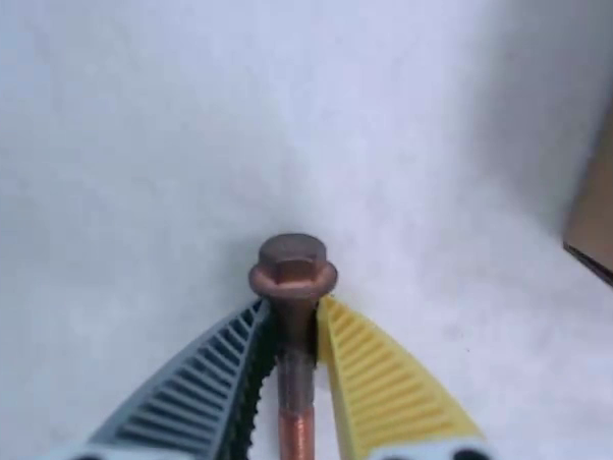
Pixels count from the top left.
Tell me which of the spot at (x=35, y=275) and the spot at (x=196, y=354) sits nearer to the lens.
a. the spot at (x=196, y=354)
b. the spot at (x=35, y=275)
a.
